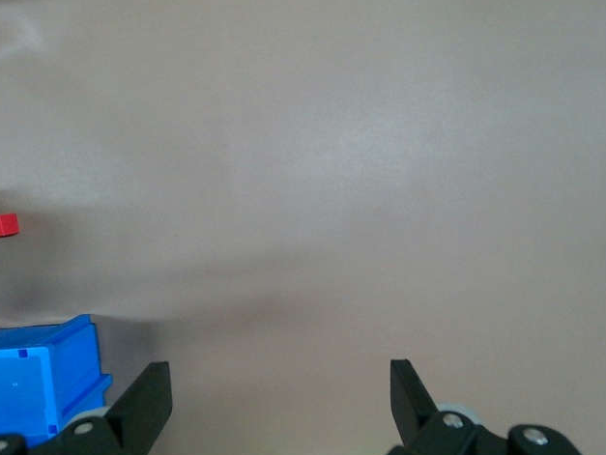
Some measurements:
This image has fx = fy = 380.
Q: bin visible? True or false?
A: true
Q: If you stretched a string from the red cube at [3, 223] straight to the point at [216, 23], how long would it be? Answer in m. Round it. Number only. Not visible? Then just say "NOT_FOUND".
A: 0.50
